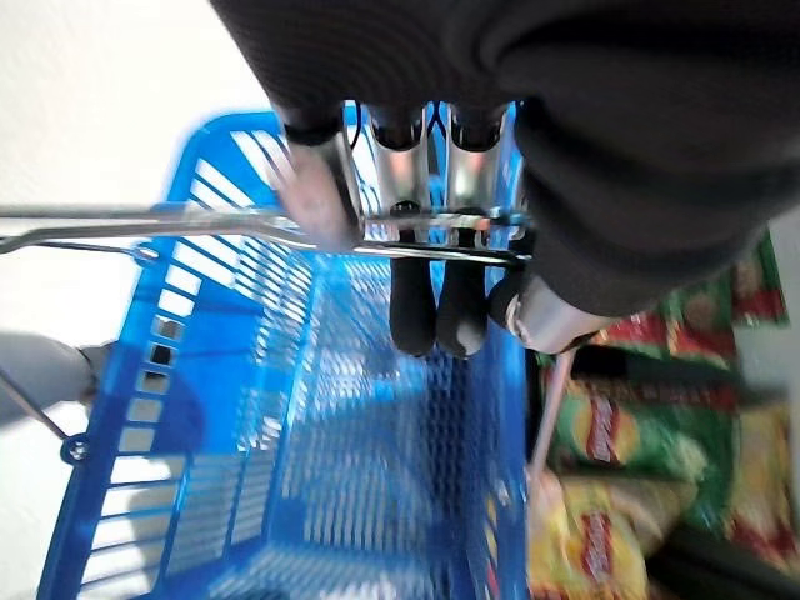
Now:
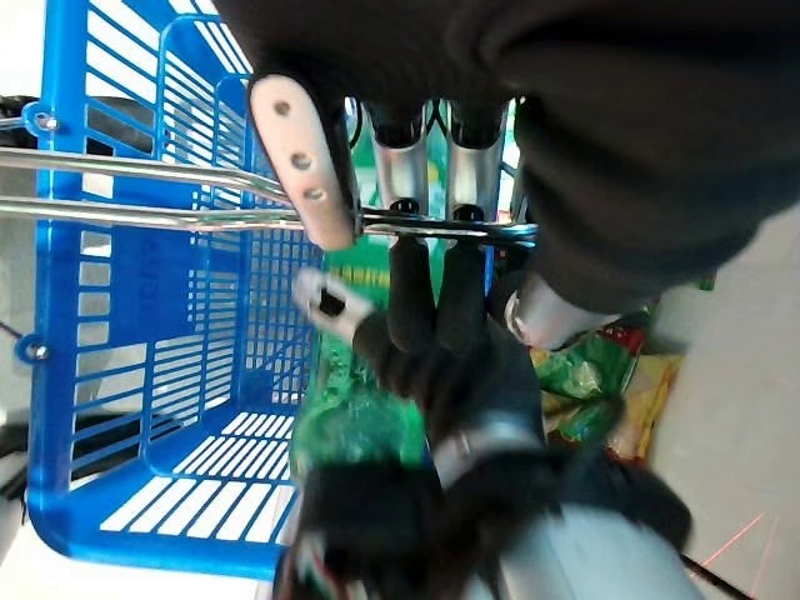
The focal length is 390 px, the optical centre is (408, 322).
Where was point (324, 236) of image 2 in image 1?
moved
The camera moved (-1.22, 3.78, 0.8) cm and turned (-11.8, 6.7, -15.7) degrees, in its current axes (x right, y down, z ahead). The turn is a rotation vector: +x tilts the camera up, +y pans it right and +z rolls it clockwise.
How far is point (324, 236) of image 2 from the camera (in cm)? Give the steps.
Match in image 1: it moved, so can't triangulate
Depth by eye ≈ 10.6 cm
